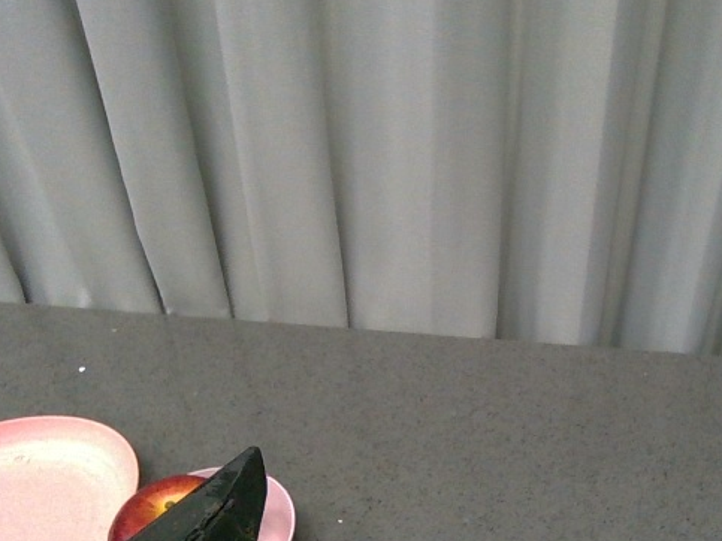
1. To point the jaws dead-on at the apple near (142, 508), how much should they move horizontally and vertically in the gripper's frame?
Left: 19.8 cm, down: 20.8 cm.
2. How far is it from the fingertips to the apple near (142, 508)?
34.1 cm.
